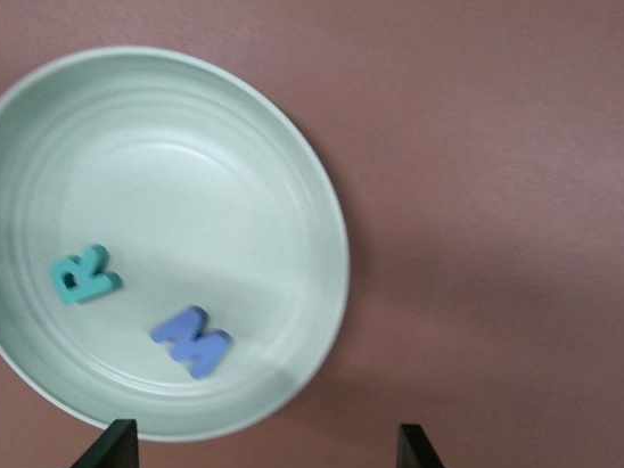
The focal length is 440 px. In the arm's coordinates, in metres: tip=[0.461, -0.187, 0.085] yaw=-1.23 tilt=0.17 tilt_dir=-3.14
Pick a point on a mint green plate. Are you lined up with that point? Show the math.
Mint green plate: at (141, 153)
Going straight down, the gripper lands at: (284, 359)
Gap right in the image: about -0.071 m
Gap up in the image: about 0.108 m
Image right, in the arm's axes = (cos(yaw), sin(yaw)) = (cos(-1.23), sin(-1.23)) = (0.334, -0.942)
Image up, in the arm's axes = (-sin(yaw), cos(yaw)) = (0.942, 0.334)
Move = gap right * image right + gap up * image up = -0.071 * (0.334, -0.942) + 0.108 * (0.942, 0.334) = (0.078, 0.103) m
Goal = tip + move = (0.461, -0.187) + (0.078, 0.103) = (0.539, -0.084) m
Distance to move = sqrt(0.078^2 + 0.103^2) = 0.129 m
Lined up (within 0.02 m)? 0.129 >= 0.02, so no
